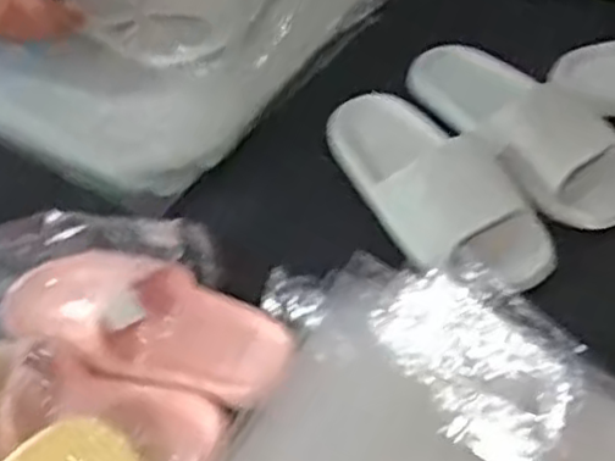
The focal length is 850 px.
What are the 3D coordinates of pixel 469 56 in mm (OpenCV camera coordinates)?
(172, -185, 888)

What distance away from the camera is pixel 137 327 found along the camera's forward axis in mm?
686

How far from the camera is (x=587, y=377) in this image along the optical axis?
593 millimetres

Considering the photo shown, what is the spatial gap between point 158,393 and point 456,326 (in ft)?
0.774

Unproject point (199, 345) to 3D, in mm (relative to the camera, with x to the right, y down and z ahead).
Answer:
(-86, 93, 692)

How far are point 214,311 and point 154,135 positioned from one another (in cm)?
27.3

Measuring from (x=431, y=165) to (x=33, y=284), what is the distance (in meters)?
0.364

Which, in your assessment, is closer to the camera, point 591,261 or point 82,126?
point 591,261

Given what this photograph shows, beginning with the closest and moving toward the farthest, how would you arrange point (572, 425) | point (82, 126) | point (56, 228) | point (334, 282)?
point (572, 425) → point (334, 282) → point (56, 228) → point (82, 126)

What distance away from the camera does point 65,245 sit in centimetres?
73.6

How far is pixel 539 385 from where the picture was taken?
595 mm

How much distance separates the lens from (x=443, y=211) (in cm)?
76.6

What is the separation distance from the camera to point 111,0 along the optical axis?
1.024 metres

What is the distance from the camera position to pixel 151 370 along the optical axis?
0.685m

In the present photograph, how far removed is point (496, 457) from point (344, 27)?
607 millimetres

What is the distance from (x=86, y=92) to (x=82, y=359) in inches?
12.90

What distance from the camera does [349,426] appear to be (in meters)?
0.611

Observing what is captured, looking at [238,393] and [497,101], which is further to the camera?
[497,101]

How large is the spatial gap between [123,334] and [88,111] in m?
0.327

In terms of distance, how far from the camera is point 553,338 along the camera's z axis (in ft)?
1.982

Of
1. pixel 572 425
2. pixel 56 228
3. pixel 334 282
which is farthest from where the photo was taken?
pixel 56 228

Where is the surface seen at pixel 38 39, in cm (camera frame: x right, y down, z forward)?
(-27.0, -19.3, 87.1)

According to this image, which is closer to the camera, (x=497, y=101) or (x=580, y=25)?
(x=497, y=101)
